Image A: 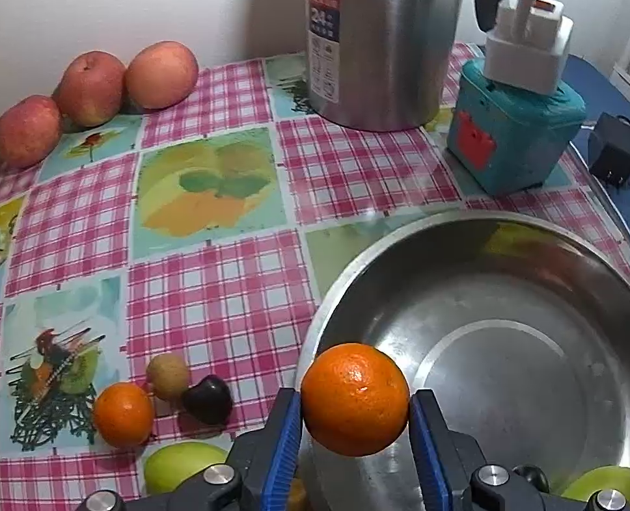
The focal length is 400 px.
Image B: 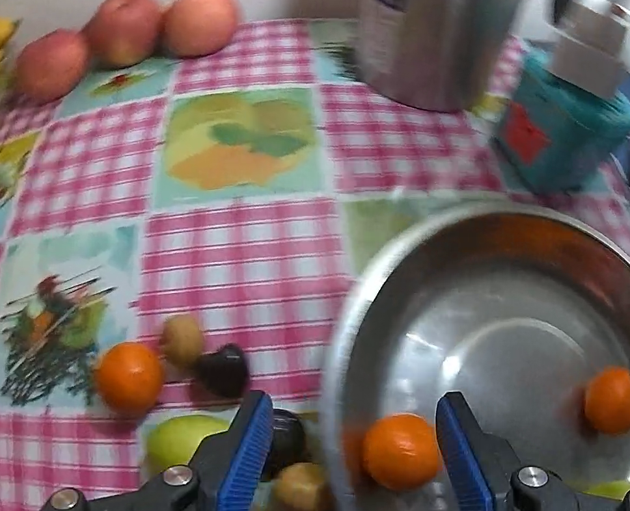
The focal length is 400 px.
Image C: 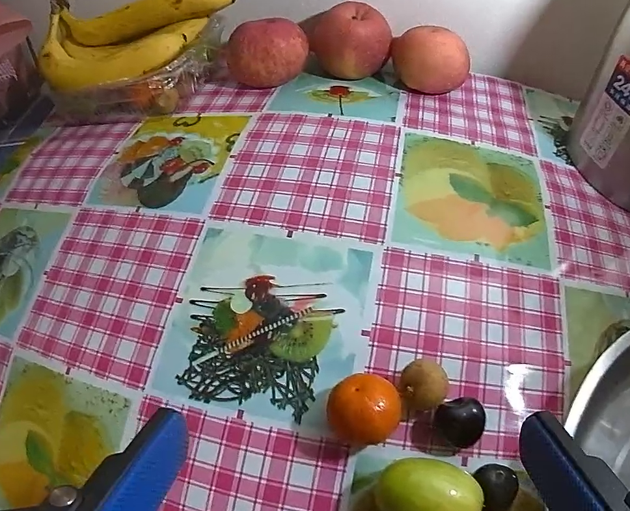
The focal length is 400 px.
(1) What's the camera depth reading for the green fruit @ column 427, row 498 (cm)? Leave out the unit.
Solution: 14.5
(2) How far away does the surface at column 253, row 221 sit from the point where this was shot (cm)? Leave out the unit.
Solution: 27.6
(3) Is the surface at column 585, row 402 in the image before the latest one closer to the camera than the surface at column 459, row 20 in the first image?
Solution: yep
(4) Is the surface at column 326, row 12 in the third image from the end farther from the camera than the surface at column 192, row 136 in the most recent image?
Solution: nope
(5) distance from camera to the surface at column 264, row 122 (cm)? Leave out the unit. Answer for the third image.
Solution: 33.5
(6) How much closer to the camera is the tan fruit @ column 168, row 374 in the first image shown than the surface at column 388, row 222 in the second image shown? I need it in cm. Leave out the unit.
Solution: 4.9
